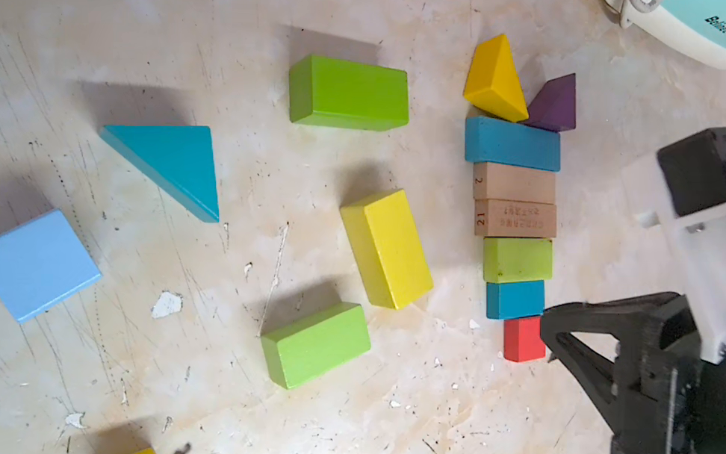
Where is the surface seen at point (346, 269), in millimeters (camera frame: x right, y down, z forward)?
(-7, 23, 301)

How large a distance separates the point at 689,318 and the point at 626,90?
1.011 ft

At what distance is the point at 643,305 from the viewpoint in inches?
9.42

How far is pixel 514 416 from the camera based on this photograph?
1.223ft

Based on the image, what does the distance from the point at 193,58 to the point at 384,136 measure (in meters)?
0.114

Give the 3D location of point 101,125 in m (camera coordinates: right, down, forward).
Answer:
(-0.114, -0.043, 0.240)

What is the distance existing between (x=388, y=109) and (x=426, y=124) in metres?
0.060

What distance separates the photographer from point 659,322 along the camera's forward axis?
0.215 meters

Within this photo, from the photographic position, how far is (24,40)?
226 millimetres

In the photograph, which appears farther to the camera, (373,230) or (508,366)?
(508,366)

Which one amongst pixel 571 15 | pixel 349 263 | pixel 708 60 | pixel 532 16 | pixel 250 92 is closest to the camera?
pixel 250 92

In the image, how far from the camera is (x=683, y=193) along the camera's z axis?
0.206 m

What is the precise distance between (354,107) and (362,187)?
53mm

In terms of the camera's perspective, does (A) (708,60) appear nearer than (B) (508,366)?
No

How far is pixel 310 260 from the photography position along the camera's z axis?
289mm

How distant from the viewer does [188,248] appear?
10.14 inches

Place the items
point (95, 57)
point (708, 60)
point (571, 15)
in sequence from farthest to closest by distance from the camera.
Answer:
point (708, 60), point (571, 15), point (95, 57)

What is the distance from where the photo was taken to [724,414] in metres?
0.198

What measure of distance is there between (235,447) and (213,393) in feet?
0.097

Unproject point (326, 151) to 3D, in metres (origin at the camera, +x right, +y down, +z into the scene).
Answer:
(-0.019, -0.041, 0.295)

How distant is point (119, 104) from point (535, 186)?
0.890 feet

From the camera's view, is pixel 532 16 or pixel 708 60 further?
pixel 708 60

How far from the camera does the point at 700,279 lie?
20.6 centimetres
